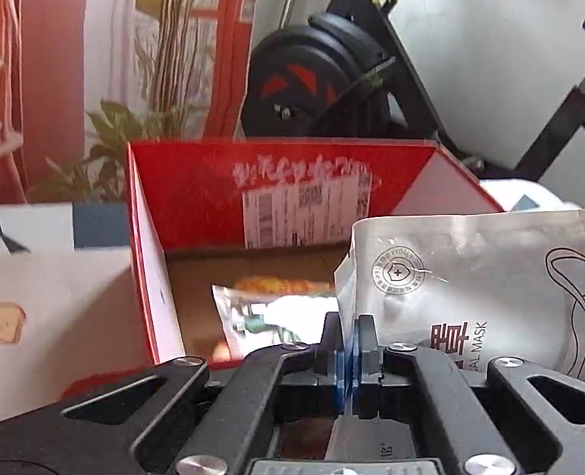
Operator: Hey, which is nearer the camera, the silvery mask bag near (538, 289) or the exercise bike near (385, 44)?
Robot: The silvery mask bag.
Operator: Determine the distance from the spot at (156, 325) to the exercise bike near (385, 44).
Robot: 986 mm.
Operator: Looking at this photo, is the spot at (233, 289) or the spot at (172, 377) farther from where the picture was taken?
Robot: The spot at (233, 289).
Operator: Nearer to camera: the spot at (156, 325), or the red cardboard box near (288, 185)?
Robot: The spot at (156, 325).
